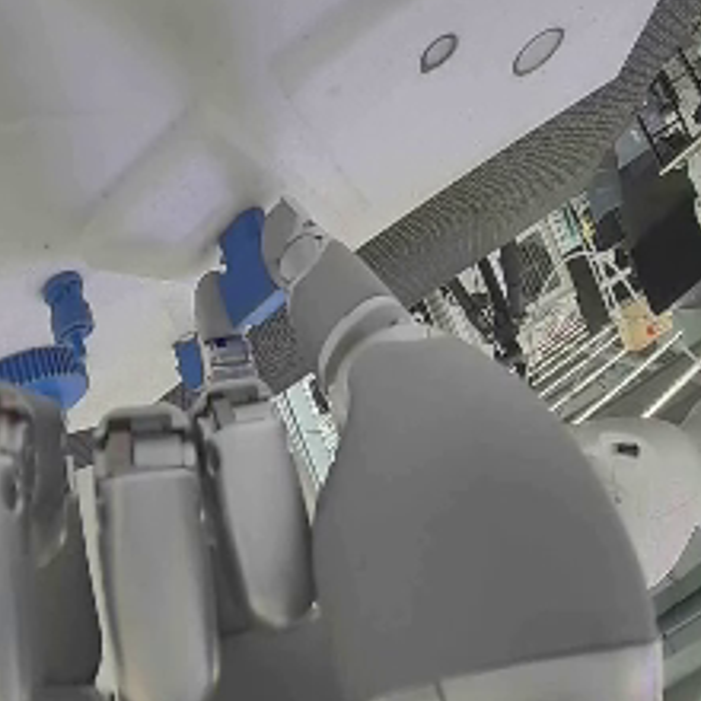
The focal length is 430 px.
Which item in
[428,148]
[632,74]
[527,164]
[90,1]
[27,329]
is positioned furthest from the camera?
[527,164]

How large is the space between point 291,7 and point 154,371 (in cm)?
21.0

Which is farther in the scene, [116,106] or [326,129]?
[326,129]

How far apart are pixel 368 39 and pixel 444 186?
0.14 meters

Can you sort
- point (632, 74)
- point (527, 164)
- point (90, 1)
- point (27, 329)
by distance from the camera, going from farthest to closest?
point (527, 164) → point (632, 74) → point (27, 329) → point (90, 1)

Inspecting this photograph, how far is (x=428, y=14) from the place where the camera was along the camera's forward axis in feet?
0.33

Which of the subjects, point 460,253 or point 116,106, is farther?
point 460,253

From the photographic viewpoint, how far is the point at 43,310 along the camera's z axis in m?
0.12

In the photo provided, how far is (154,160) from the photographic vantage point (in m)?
0.10

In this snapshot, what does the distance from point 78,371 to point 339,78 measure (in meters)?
0.14

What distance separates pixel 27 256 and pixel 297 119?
83 mm

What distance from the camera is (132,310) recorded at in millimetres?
163

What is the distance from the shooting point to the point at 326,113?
119 millimetres

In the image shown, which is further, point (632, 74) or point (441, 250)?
point (441, 250)

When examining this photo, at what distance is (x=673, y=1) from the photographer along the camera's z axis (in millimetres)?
163

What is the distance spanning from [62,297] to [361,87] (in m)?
0.10

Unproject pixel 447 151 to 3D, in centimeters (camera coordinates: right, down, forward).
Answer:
(4.5, -7.3, 18.6)

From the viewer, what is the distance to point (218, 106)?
96mm

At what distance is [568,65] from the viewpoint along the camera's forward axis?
160mm

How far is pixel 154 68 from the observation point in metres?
0.08

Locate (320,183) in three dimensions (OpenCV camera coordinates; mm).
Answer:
(-11, -50, 154)

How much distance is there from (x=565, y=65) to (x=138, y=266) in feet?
0.61

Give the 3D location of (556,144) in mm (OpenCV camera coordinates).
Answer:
(154, -123, 287)
